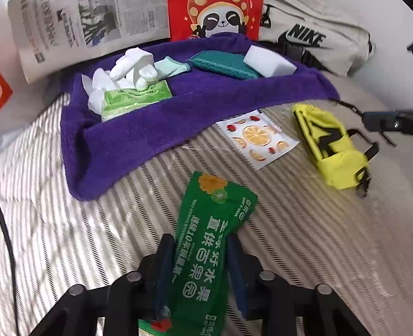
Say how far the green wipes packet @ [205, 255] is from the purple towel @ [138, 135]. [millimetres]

roughly 107 mm

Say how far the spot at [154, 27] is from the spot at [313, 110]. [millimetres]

roughly 294 mm

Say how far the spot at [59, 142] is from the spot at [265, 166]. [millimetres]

roughly 233 mm

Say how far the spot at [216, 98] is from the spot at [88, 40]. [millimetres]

roughly 245 mm

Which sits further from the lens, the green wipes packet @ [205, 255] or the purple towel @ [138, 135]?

The purple towel is the farther one.

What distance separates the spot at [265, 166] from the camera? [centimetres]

The spot at [265, 166] sits about 16.8 cm away.

